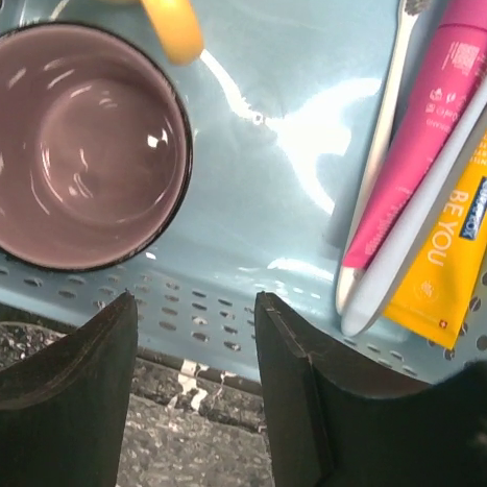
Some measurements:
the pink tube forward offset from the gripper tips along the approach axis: 121 mm
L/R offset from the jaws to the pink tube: 132 mm to the right
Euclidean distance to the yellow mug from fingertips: 82 mm
